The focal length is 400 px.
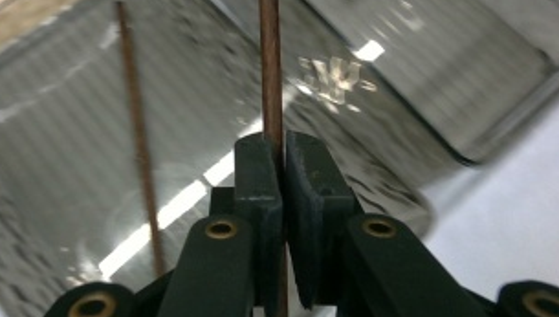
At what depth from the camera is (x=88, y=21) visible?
265 millimetres

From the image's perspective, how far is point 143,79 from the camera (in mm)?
255

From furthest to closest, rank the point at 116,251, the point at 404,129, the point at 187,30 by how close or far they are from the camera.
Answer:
the point at 187,30 → the point at 116,251 → the point at 404,129

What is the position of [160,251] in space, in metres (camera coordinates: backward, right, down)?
(-0.227, -0.069, 0.054)

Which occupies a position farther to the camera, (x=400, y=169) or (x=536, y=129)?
(x=536, y=129)

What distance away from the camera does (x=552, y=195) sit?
262mm

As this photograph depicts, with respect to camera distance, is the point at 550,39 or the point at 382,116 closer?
the point at 382,116

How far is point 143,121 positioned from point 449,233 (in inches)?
7.87

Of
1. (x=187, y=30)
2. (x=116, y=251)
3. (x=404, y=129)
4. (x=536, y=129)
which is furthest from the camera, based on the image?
(x=536, y=129)

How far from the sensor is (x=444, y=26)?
11.35 inches

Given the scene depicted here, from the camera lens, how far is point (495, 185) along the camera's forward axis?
0.854ft

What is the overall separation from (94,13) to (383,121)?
0.211 metres

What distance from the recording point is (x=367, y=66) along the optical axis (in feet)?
0.624

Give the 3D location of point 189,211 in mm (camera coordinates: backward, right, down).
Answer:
(-235, -54, 32)

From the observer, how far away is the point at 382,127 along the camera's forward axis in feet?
0.704

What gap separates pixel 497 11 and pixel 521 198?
13.4cm

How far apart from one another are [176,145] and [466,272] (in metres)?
0.188

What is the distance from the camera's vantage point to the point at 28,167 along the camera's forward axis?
0.233 meters

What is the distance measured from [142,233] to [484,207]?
8.16 inches

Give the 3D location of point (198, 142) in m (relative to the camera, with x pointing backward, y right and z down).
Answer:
(-0.248, -0.051, -0.010)

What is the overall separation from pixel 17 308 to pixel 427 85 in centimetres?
26.2

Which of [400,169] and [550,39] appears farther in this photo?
[550,39]

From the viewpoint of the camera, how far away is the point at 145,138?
24.5cm
